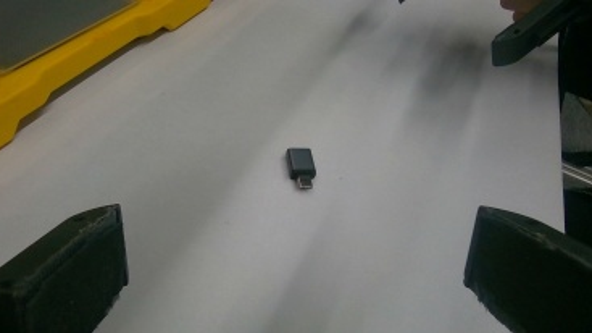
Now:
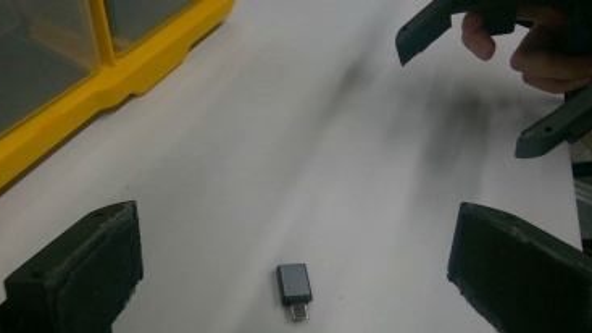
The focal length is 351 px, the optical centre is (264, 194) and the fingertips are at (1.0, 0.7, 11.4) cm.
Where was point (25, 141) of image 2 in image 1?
[83, 47]
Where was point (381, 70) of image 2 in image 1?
[385, 19]
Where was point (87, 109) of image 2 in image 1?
[129, 32]
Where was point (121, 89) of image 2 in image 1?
[157, 19]
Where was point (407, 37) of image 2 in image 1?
out of view
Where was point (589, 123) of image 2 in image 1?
[555, 25]
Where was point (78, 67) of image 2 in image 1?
out of view
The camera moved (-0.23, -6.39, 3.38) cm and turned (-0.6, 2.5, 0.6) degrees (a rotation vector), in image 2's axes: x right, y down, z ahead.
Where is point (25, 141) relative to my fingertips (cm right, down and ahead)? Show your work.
Match in image 1: (83, 47)
Lens distortion: small
With the camera's turn undone = (83, 47) rotated by (0.6, -2.5, -0.6) degrees = (61, 41)
Shift in y = 41 - 141 = -100 px
Pixels from centre = 41 - 194 = -153 px
Depth = (focal length × move down - pixels from centre × move ahead) / shift = (351 × (-6.39) - (-153) × 3.38) / (-100) = (-2242.89 - (-517.14)) / (-100) = -1725.75 / (-100) = 17.3 cm
Right of the camera ≈ -12.0 cm
Down from the camera ≈ -2.6 cm
Offset = (right, down, depth) - fingertips = (-12.0, -2.6, 17.3) - (1.0, 0.7, 11.4) = (-13.0, -3.3, 5.9) cm
Between the fingers? no
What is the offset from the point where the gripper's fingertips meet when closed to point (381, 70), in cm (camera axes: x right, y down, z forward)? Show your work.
Match in image 1: (385, 19)
Lens distortion: small
With the camera's turn undone = (385, 19) rotated by (0.6, -2.5, -0.6) degrees = (367, 16)
Shift in y = 16 - 70 = -54 px
Pixels from centre = 16 - 194 = -178 px
Depth = (focal length × move down - pixels from centre × move ahead) / shift = (351 × (-6.39) - (-178) × 3.38) / (-54) = (-2242.89 - (-601.64)) / (-54) = -1641.25 / (-54) = 30.4 cm
Right of the camera = (x - centre x) × depth / focal length = (381 - 264) × 30.4 / 351 = 10.1 cm
Down from the camera = (y - centre y) × depth / focal length = (70 - 194) × 30.4 / 351 = -10.7 cm
Offset = (right, down, depth) - fingertips = (10.1, -10.7, 30.4) - (1.0, 0.7, 11.4) = (9.1, -11.4, 19.0) cm
Between the fingers? no
